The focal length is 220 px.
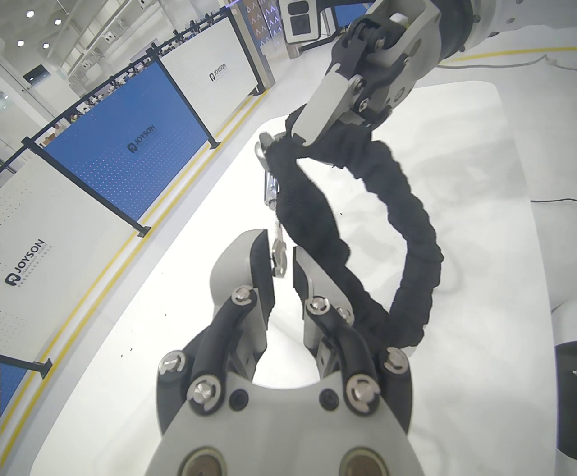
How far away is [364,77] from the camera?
0.125m

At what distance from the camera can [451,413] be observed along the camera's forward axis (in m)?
0.164

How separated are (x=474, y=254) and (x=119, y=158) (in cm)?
270.4

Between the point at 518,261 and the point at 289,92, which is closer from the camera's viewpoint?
the point at 518,261

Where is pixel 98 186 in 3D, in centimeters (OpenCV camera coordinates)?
(-174.0, -56.2, 194.6)

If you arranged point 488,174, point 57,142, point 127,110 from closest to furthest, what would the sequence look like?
1. point 488,174
2. point 57,142
3. point 127,110

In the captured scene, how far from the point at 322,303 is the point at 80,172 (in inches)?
102.65

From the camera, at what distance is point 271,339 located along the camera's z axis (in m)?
0.256

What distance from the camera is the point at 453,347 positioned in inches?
7.43

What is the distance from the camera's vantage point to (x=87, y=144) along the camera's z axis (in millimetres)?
1814

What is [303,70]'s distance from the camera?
10.090ft

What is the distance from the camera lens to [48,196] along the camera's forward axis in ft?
5.476

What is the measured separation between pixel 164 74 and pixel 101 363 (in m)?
2.871

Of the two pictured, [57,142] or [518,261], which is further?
[57,142]

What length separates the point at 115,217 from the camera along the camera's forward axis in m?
2.104

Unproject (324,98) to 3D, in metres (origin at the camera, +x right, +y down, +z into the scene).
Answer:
(0.025, -0.090, 0.129)

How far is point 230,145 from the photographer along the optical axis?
8.704 ft

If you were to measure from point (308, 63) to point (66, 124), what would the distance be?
319.5 cm

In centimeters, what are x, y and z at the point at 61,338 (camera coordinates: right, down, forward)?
(-206.9, 85.8, 185.1)

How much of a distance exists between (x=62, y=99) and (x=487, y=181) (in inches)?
172.67

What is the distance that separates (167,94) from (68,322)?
99.16 inches

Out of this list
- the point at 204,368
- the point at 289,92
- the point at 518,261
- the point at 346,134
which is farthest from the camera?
the point at 289,92

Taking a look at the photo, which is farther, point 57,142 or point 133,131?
point 133,131
